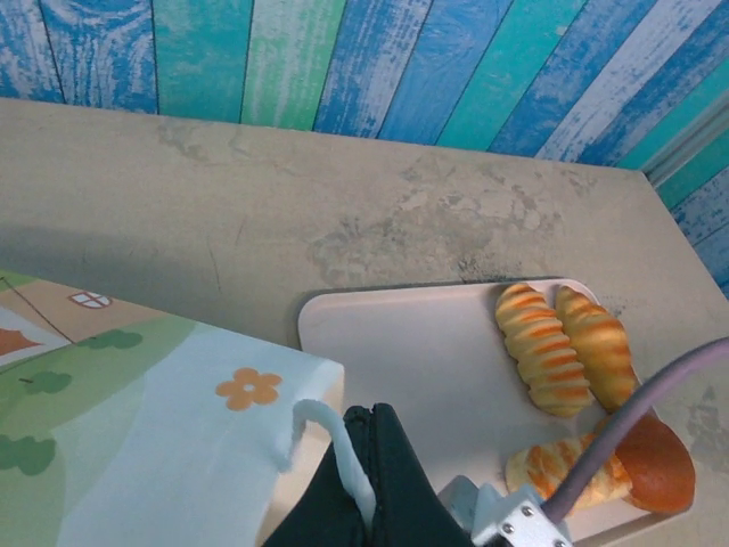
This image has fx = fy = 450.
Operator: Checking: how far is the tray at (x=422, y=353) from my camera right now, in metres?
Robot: Looks like 0.446 metres.
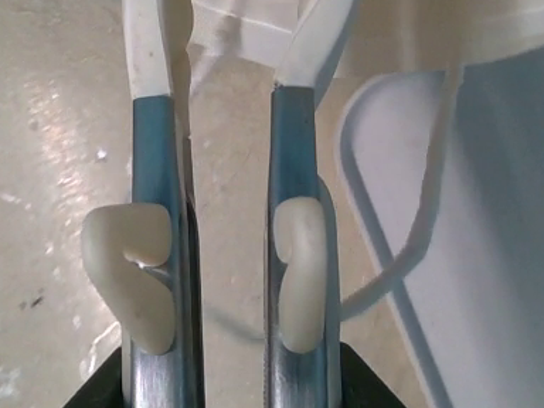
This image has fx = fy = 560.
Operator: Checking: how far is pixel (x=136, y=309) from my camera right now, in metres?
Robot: Looks like 0.077 metres.
